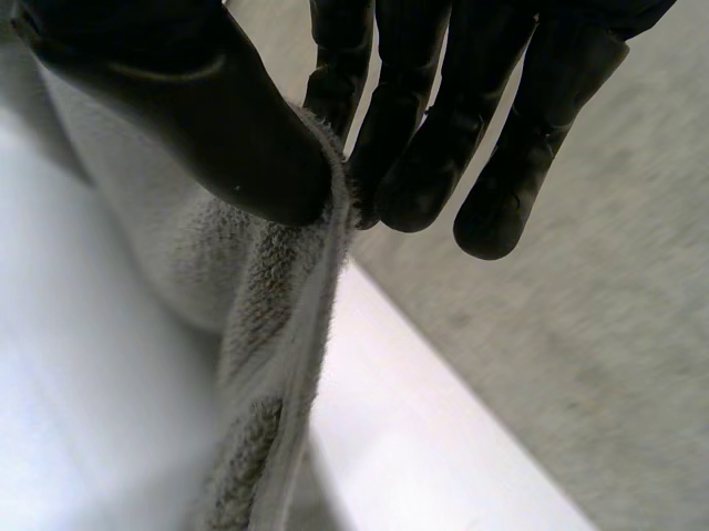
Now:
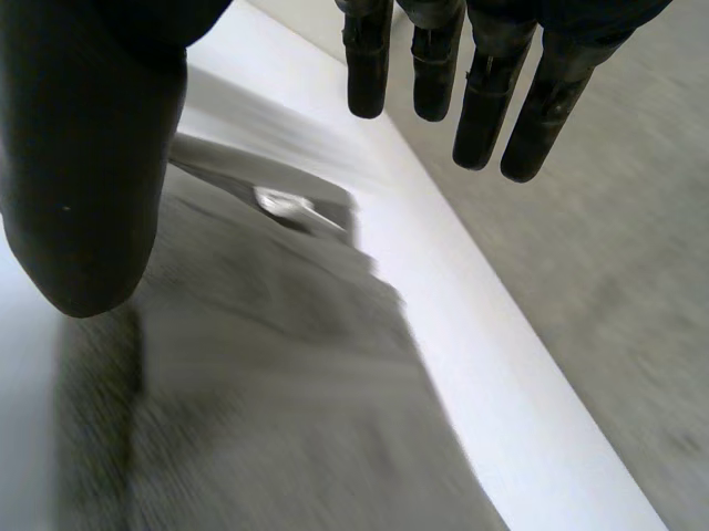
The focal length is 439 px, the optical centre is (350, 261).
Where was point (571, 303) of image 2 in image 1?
[378, 241]
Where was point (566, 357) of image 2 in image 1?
[383, 281]
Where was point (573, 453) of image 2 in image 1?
[377, 343]
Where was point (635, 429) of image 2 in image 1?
[432, 319]
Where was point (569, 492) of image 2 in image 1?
[365, 366]
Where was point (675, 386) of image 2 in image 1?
[448, 282]
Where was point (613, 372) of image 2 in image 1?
[412, 283]
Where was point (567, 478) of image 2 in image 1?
[366, 358]
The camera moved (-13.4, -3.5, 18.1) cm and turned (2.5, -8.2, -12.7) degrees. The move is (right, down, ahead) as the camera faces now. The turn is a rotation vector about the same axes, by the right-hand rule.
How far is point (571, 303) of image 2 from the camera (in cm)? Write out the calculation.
Match in image 1: (378, 241)
Lens distortion: small
With the camera's turn undone = (378, 241) rotated by (-2.5, 8.2, 12.7) degrees = (443, 274)
Shift in x = 443 - 571 = -128 px
Pixels from centre = 443 - 350 = 93 px
Depth = (focal length * move right - pixels from centre * move ahead) / shift = (439 * (-13.4) - 93 * 18.1) / (-128) = (-5882.6 - 1683.3) / (-128) = -7565.9 / (-128) = 59.1 cm
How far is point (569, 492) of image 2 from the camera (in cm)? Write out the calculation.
Match in image 1: (365, 366)
Lens distortion: small
With the camera's turn undone = (365, 366) rotated by (-2.5, 8.2, 12.7) degrees = (402, 395)
Shift in x = 402 - 569 = -167 px
Pixels from centre = 402 - 350 = 52 px
Depth = (focal length * move right - pixels from centre * move ahead) / shift = (439 * (-13.4) - 52 * 18.1) / (-167) = (-5882.6 - 941.2) / (-167) = -6823.8 / (-167) = 40.9 cm
